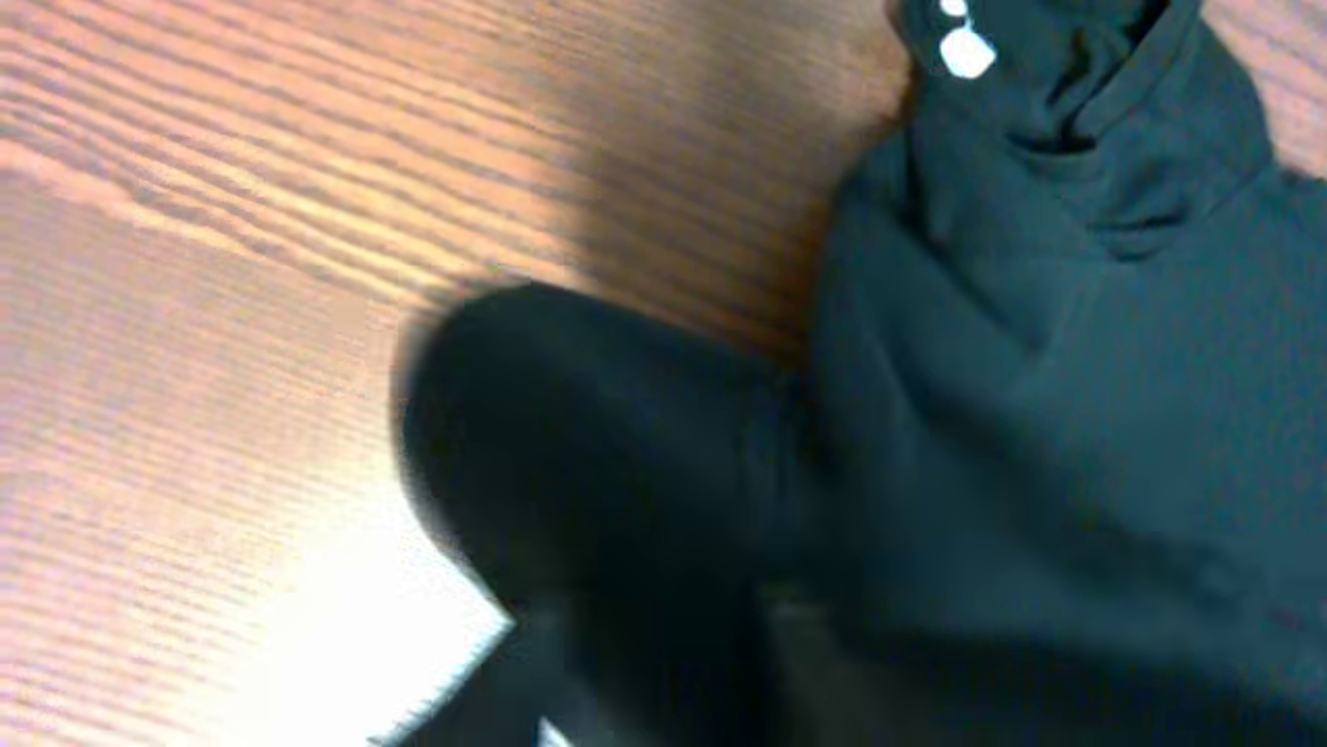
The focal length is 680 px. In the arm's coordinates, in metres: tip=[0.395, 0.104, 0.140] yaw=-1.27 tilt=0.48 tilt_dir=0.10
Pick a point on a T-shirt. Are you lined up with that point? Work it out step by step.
T-shirt: pixel (1037, 374)
Going straight down, the gripper lands at: (622, 480)
Offset right in the picture ≈ 0.149 m
Offset up in the picture ≈ 0.036 m
Picture right, in the arm's axes = (cos(yaw), sin(yaw)) = (cos(-1.27), sin(-1.27)) = (0.296, -0.955)
Picture up, in the arm's axes = (-sin(yaw), cos(yaw)) = (0.955, 0.296)
Move = offset right * picture right + offset up * picture up = 0.149 * (0.296, -0.955) + 0.036 * (0.955, 0.296) = (0.078, -0.132) m
Goal = tip + move = (0.395, 0.104) + (0.078, -0.132) = (0.473, -0.028) m
Length of the move = sqrt(0.078^2 + (-0.132)^2) = 0.153 m
Lined up (within 0.02 m)? 0.153 >= 0.02, so no
